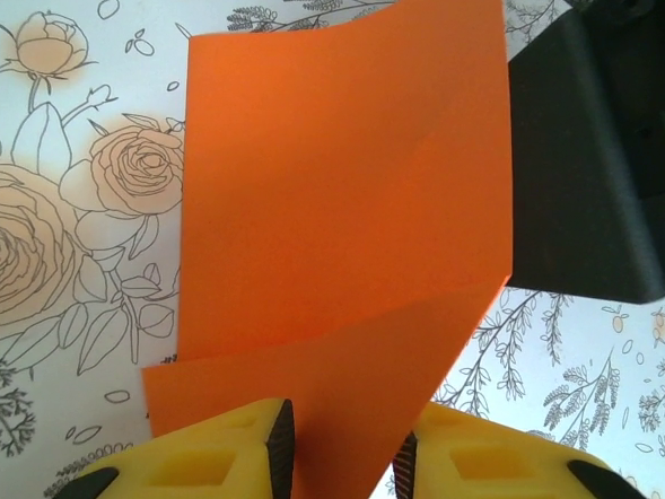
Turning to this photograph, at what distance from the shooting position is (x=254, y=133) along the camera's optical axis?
0.448 ft

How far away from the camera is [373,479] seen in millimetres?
78

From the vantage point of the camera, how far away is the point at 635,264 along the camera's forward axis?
0.268 ft

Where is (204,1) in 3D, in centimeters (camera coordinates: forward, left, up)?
(14.3, 4.2, 8.1)

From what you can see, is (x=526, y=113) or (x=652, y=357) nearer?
(x=526, y=113)

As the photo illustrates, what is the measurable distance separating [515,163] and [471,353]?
0.310ft

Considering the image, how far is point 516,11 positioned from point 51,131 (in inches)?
8.88

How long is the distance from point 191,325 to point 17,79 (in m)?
0.077

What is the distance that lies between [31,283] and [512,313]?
16.6cm

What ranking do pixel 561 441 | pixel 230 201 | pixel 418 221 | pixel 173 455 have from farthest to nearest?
pixel 561 441 → pixel 230 201 → pixel 418 221 → pixel 173 455

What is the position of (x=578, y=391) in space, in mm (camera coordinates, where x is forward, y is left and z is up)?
(191, -108, -62)

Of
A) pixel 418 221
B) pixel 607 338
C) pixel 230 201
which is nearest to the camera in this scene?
pixel 418 221

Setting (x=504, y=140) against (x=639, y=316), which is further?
(x=639, y=316)

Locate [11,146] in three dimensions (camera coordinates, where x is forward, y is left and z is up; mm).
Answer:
(109, 80, 26)

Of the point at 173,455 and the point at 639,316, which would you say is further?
the point at 639,316

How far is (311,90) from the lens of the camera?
0.461 feet

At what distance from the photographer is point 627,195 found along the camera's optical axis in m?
0.082

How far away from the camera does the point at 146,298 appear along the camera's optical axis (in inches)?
4.58

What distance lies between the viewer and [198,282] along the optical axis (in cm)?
12.3

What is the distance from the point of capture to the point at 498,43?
0.091 meters

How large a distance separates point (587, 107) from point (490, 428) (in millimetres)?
60

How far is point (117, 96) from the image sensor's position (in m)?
0.124
